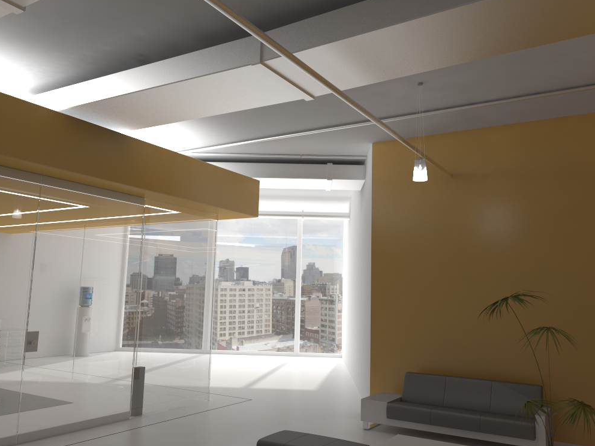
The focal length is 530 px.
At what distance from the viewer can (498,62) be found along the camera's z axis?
19.5ft

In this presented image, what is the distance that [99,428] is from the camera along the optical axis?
7167 mm

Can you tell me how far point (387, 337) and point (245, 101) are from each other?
458 cm

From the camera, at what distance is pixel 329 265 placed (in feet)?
55.6

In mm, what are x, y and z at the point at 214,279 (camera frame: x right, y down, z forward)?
(-1486, 1003, 9521)

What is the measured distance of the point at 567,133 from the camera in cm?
756

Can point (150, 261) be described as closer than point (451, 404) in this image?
No

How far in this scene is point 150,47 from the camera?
5836mm

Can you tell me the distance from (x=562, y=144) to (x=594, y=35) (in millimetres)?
2541

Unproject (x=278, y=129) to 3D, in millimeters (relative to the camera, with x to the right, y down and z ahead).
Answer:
(-315, -1507, 8597)

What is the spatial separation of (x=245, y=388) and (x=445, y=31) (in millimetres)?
8176

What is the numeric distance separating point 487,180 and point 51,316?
6429 mm

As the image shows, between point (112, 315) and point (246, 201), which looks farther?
point (246, 201)

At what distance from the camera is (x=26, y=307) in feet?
21.4

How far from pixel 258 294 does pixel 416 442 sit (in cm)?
1088

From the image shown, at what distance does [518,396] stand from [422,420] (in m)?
1.32

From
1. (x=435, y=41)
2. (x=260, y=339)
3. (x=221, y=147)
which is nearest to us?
(x=435, y=41)

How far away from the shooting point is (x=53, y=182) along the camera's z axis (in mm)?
6918

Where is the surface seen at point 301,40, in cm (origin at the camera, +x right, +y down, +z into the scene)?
(4, -164, 479)

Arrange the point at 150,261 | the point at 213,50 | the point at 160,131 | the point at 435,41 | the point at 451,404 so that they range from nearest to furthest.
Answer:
the point at 435,41, the point at 213,50, the point at 451,404, the point at 150,261, the point at 160,131

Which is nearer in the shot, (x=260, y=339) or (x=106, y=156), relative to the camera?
(x=106, y=156)

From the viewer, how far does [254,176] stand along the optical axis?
1033 cm

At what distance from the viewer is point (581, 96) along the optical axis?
22.5 feet
